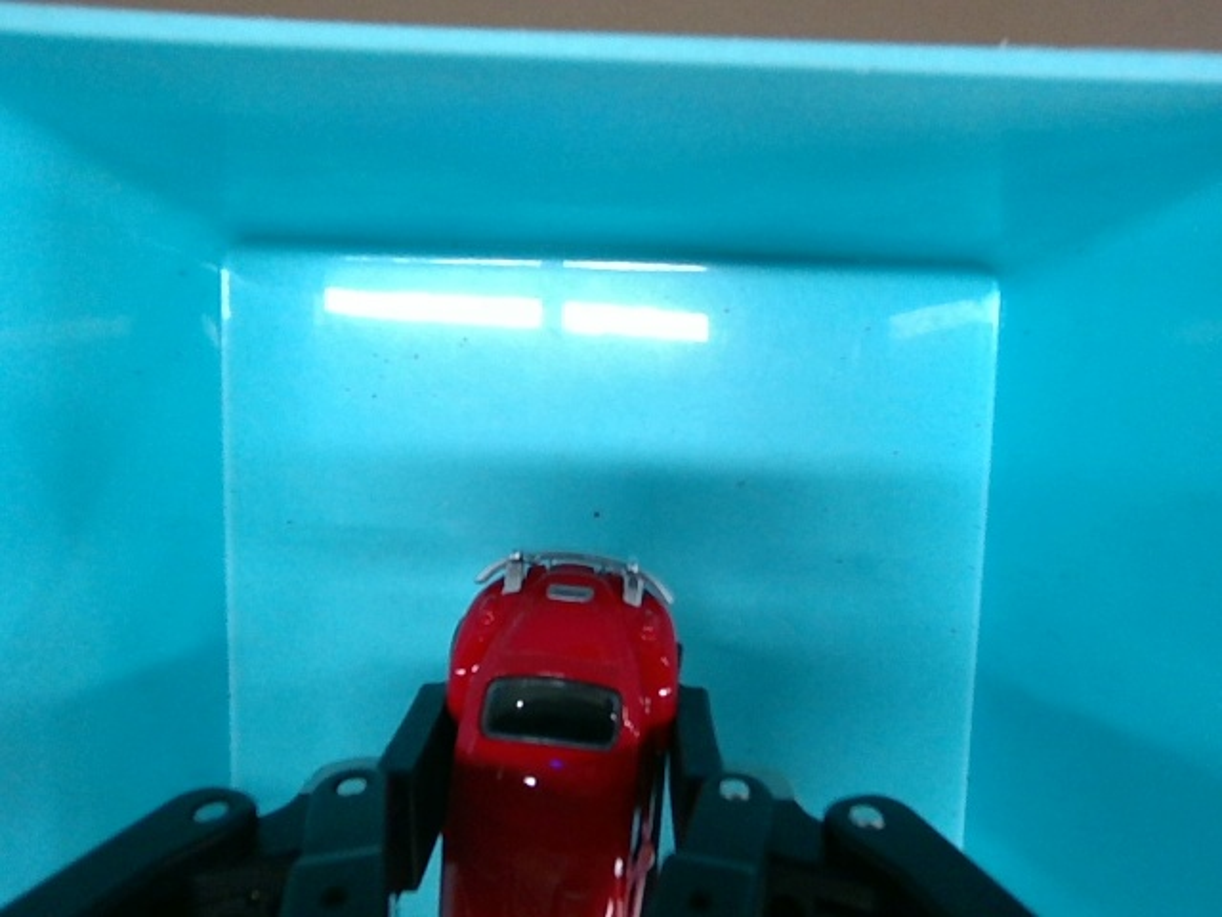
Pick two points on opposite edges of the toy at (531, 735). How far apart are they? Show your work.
Physical size ~ 3.8 cm
Edge pixels: (457, 733), (667, 739)
Size in the image = sqrt((667 - 457)**2 + (739 - 733)**2) = 210 px
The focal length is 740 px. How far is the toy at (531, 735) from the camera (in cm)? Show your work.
Depth = focal length * physical size / size in the image = 740 * 3.8 / 210 = 13.4 cm
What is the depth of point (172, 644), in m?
0.187
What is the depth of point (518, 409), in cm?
20.6
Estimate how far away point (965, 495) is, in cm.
21.2
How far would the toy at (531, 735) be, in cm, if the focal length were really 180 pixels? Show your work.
Depth = focal length * physical size / size in the image = 180 * 3.8 / 210 = 3.3 cm
